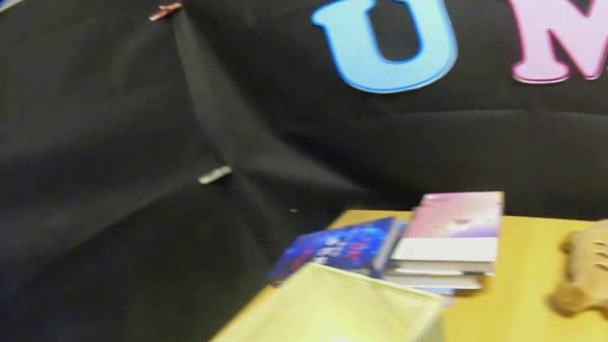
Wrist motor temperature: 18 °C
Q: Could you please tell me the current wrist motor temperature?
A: 18 °C
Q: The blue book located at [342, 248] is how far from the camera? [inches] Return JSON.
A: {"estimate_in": 26}
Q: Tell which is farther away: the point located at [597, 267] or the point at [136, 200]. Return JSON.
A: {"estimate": "point at [136, 200]"}
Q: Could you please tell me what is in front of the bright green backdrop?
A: The backdrop is actually black.
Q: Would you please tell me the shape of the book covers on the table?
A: The book covers are rectangular.
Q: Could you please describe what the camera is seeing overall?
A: A yellowish wooden surface holds some books, a pale yellow object in the foreground and a brown object at the right edge. Behind it hangs a creased black backdrop with large colourful letters and a couple of small clips on it. The image is rather blurry.
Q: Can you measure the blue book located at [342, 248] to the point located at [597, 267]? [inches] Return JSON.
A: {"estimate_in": 18}
